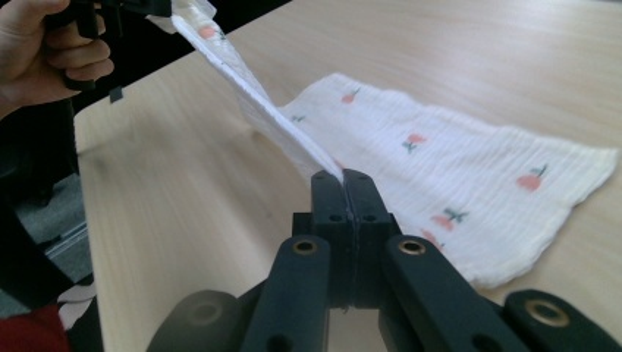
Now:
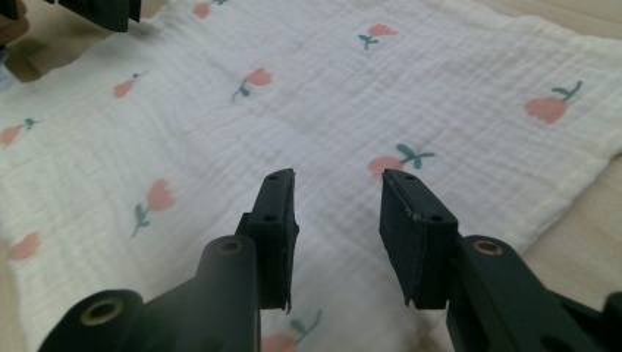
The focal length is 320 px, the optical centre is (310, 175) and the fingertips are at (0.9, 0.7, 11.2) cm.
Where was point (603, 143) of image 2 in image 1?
[565, 199]
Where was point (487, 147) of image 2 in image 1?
[500, 207]
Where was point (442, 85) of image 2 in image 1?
[463, 171]
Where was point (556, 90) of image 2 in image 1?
[533, 170]
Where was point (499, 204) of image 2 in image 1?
[513, 239]
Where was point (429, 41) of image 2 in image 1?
[448, 143]
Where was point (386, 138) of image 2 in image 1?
[436, 205]
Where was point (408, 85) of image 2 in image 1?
[442, 172]
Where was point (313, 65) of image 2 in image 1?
[376, 165]
